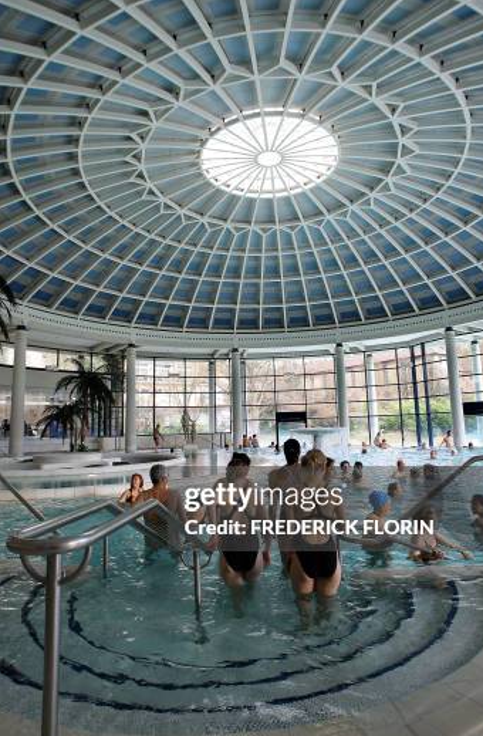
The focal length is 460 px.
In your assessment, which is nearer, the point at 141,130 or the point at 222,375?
the point at 141,130

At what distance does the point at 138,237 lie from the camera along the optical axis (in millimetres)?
24837

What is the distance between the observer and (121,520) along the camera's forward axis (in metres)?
2.72

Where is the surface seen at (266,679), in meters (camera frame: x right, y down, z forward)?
(0.20, 2.47, 3.70)

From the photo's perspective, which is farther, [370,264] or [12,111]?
[370,264]

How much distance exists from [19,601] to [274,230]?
914 inches

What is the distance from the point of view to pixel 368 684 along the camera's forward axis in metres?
3.48

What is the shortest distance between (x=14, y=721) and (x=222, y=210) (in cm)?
2317

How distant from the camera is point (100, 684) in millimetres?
3621

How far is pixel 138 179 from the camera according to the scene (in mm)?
19304

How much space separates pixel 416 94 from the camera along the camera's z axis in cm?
1463

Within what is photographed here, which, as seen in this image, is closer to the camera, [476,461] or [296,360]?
[476,461]

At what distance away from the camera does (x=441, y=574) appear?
5767 mm

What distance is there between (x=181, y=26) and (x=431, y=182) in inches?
508

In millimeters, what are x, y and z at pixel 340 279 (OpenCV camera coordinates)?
(6403, -5777, 30096)

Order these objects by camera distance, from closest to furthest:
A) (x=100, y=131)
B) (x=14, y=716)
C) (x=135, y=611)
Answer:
(x=14, y=716) → (x=135, y=611) → (x=100, y=131)

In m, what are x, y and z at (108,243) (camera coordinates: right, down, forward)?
(-7.07, -6.63, 24.58)

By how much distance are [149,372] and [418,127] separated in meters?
27.8

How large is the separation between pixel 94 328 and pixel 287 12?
22.0m

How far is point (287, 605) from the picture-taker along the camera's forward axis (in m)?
5.16

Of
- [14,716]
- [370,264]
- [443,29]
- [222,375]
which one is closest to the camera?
[14,716]

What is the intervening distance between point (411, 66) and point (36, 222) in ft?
54.9

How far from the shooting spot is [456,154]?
17.6 metres
